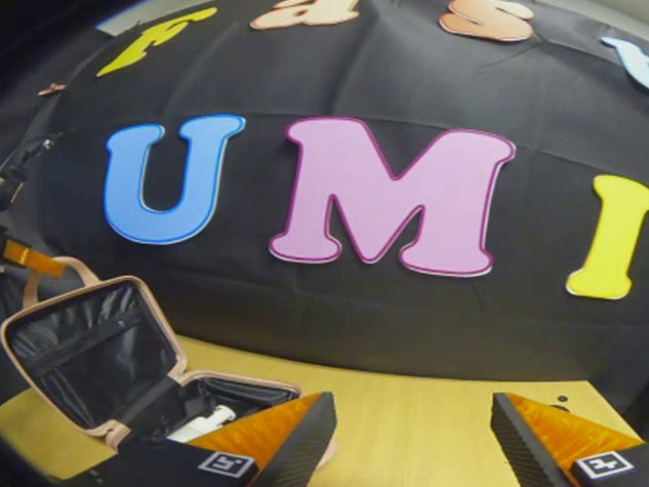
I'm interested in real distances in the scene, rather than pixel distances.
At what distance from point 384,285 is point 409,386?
25.7 centimetres

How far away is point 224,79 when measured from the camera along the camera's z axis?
559 mm

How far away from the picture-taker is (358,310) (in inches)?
22.33

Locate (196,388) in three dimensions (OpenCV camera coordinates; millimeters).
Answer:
(-247, 273, 499)

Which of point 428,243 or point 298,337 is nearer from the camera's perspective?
point 428,243

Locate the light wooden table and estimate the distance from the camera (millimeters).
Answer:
[411, 435], 434 millimeters

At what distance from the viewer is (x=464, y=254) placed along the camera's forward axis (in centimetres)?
49.6

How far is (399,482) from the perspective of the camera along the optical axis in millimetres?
327

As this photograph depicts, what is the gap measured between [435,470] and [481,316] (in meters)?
0.319

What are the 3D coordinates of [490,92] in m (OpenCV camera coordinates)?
(0.256, -0.304, 0.449)

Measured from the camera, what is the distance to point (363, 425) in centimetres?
46.3

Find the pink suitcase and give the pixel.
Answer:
(92, 354)

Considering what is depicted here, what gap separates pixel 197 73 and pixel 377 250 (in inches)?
23.01

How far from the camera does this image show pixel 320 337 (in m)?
0.614

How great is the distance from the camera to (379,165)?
1.644 feet

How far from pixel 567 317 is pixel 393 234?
0.394 m

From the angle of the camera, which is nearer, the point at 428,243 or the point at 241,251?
the point at 428,243

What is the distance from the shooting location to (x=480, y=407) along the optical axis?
1.618 feet
